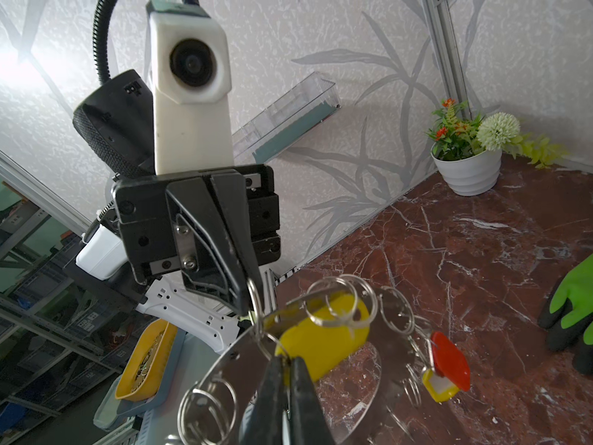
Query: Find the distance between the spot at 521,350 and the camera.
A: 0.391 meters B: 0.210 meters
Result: A
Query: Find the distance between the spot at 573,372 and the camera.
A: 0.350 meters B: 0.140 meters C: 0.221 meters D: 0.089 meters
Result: A
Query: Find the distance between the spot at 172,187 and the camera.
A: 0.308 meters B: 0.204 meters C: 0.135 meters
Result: C
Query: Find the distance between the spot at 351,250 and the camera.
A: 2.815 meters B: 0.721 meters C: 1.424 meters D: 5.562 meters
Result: B
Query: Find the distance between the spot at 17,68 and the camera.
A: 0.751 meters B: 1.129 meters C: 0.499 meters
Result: C
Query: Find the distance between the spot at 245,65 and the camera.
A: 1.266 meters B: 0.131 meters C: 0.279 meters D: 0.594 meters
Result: D
